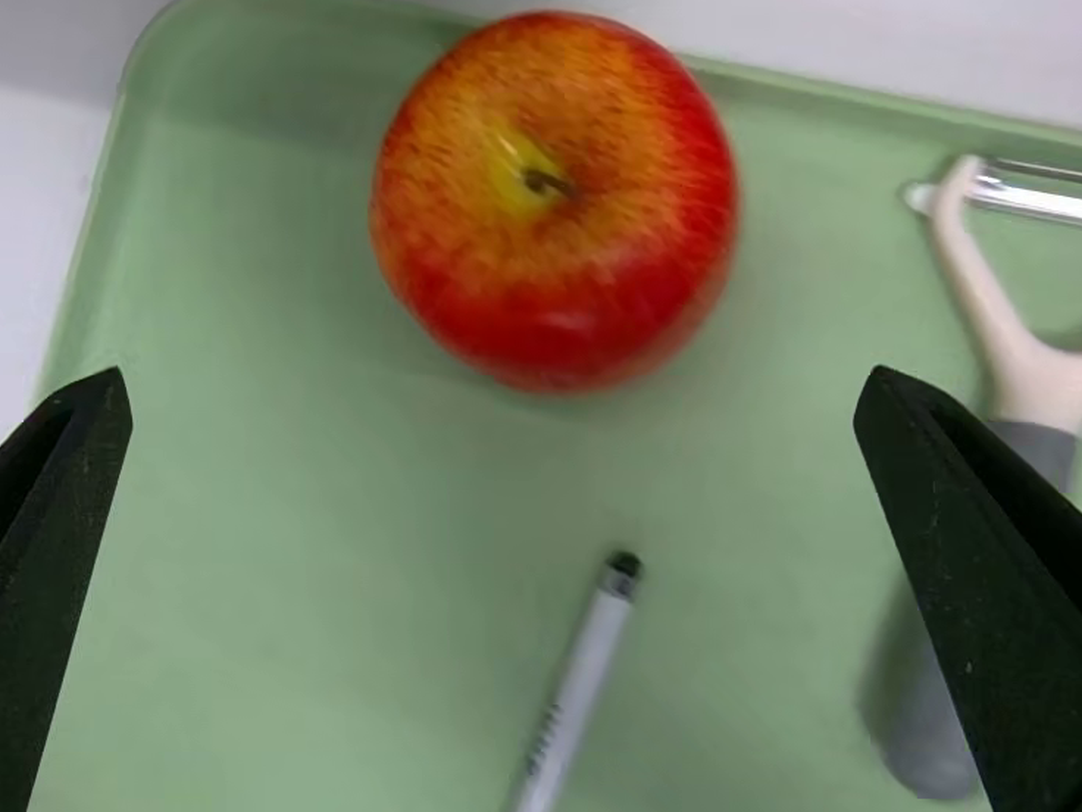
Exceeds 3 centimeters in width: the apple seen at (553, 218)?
Yes

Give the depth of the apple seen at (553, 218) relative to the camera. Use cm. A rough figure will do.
19 centimeters

